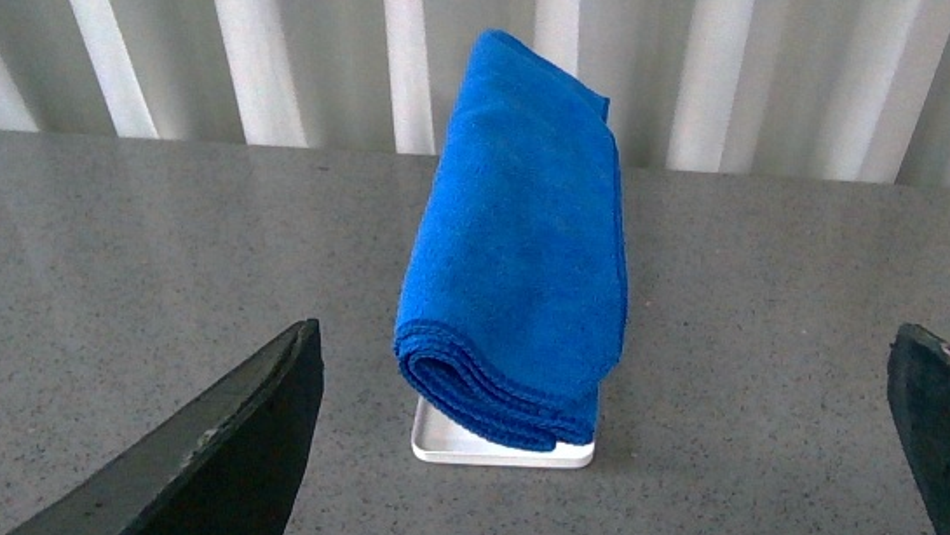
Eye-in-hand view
The distance from the fingertips to the towel at 511,311 is 21.7 centimetres.
